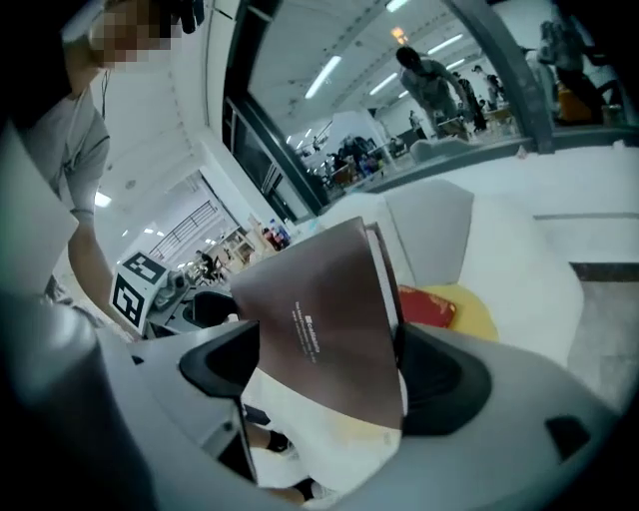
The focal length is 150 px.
Let me know the depth of the spot at pixel (371, 227). Report lengths in centimeters. No need to be exact. 7cm, roughly.
Let me know the depth of the spot at pixel (207, 216). Report lengths in centimeters. No need to be exact. 642cm, roughly.
Let me know the depth of the spot at pixel (291, 279). Report lengths in centimeters. No need to be exact. 10cm, roughly.
Let me know the depth of the spot at pixel (291, 172). Report lengths in centimeters. No need to be exact. 135cm, roughly.
Let me know the depth of the spot at pixel (360, 376). Report lengths in centimeters. No need to be exact. 7cm, roughly.
